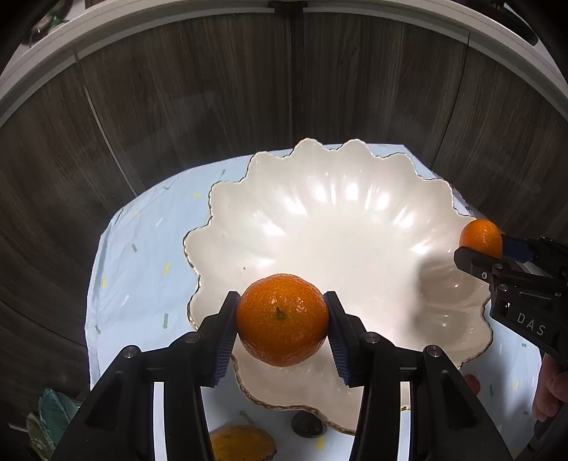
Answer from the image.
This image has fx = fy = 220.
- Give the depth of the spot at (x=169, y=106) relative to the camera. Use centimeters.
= 28.7
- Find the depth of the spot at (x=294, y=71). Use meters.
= 0.421
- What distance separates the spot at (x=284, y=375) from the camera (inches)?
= 5.2
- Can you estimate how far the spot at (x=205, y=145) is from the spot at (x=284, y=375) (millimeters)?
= 426
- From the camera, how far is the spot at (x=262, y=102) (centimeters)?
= 43.5
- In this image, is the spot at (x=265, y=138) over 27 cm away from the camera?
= Yes.
